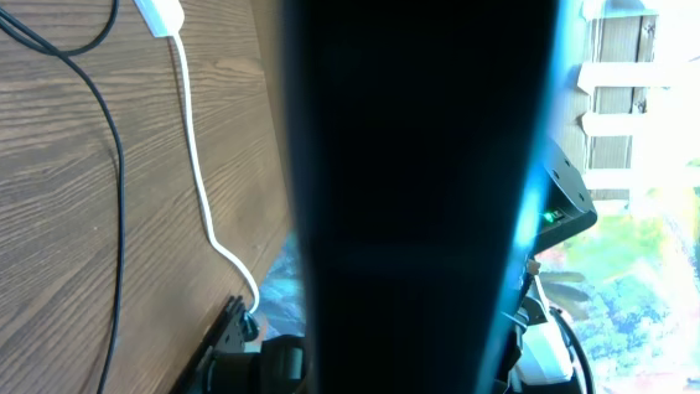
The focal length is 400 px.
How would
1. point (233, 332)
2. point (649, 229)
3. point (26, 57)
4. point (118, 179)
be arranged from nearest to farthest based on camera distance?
1. point (26, 57)
2. point (118, 179)
3. point (233, 332)
4. point (649, 229)

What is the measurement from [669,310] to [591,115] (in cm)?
62.0

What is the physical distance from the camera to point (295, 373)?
1.582 feet

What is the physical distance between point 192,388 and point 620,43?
3.391ft

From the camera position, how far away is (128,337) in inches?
17.06

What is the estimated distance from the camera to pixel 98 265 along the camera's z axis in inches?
15.78

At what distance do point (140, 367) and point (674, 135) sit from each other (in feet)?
3.760

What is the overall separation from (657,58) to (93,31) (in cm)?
104.7

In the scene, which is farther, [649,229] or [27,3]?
[649,229]

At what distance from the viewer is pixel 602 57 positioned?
86.6 centimetres

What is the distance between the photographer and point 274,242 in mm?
911

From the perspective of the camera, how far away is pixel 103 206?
1.358 ft

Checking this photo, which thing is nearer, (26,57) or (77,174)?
(26,57)

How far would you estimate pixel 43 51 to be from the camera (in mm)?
357

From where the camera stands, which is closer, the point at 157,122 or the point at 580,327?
the point at 157,122

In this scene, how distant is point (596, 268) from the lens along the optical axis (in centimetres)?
106.0

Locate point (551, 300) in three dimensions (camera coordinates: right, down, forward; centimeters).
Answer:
(57.5, 29.4, 111.9)

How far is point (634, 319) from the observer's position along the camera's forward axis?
3.602 ft

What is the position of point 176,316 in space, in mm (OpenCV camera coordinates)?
(-221, 153, 523)

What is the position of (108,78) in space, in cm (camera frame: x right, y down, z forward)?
(-25.6, -12.6, 43.4)

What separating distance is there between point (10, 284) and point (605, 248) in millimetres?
1183

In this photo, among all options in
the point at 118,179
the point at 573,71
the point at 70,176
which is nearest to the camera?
the point at 70,176

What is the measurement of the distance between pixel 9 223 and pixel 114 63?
0.210 meters
